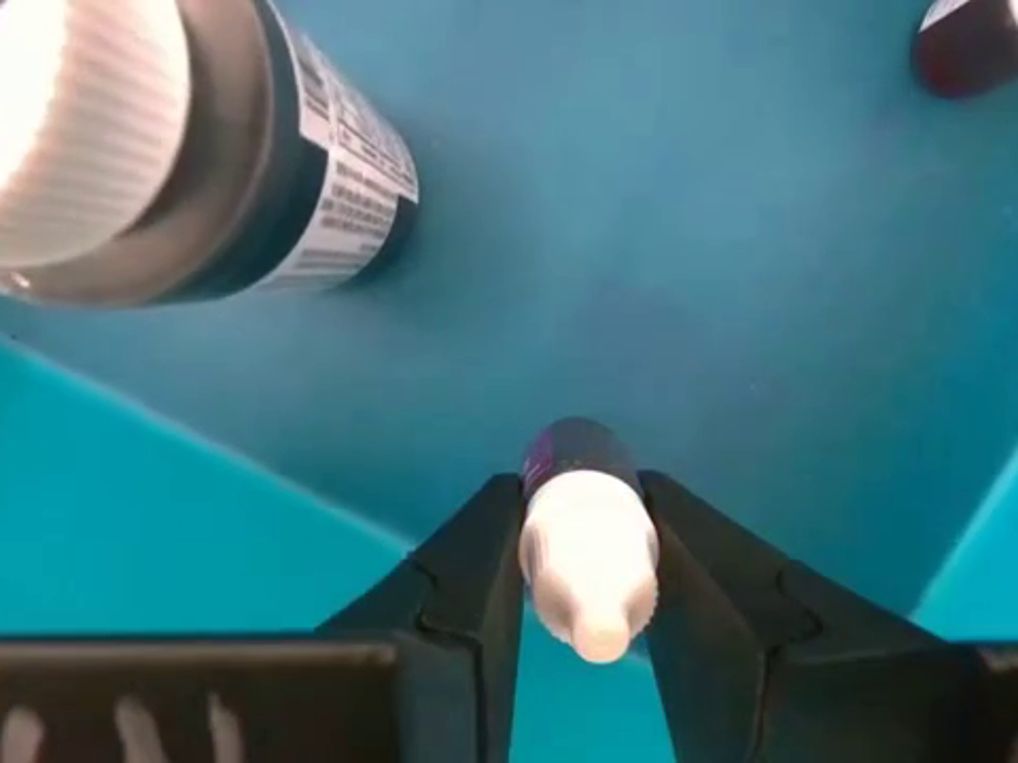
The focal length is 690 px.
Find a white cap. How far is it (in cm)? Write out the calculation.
Location: (590, 541)
Edges: (588, 471), (588, 660)
Size in the image = 660 - 471 = 189 px
Physical size ≈ 2.3 cm
Depth = focal length * physical size / size in the image = 690 * 2.3 / 189 = 8.4 cm
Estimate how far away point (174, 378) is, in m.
0.14
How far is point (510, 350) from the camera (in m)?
0.14
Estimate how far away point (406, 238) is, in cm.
13.5
